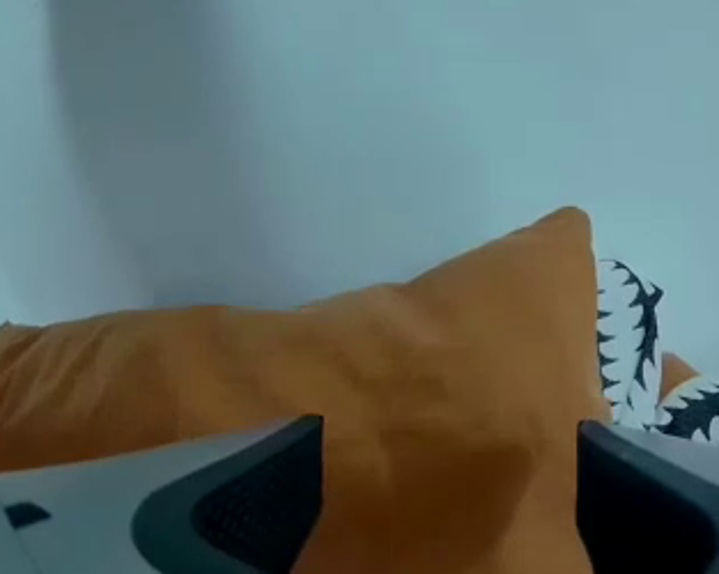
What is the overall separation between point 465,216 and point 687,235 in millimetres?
213

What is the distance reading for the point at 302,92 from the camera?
245 mm

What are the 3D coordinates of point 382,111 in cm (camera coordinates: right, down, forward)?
(1.3, -12.9, 23.9)

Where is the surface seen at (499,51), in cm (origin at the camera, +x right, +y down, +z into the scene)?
(9.4, -17.2, 20.6)

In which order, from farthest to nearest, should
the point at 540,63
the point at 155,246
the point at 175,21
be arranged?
1. the point at 155,246
2. the point at 175,21
3. the point at 540,63

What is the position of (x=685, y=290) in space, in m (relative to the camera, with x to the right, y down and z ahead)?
(0.303, 0.008, 0.237)

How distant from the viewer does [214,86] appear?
25.4 centimetres

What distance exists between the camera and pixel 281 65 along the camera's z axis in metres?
0.24

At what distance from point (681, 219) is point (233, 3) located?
0.42 metres

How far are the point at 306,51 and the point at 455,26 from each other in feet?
0.37

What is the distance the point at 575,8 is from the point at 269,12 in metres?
0.23

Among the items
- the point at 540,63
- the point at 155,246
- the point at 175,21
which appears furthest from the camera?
the point at 155,246

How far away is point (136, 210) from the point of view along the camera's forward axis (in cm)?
30.7

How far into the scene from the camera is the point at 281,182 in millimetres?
274

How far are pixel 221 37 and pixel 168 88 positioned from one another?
61 mm

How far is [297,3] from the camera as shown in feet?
0.72

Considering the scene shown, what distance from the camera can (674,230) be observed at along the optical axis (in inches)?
8.80

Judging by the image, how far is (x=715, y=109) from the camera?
0.17m

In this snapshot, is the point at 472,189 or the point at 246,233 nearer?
the point at 472,189

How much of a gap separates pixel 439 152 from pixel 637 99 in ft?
0.56

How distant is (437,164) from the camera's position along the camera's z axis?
24.6cm

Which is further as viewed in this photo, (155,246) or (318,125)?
(155,246)

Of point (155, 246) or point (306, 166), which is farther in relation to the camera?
point (155, 246)
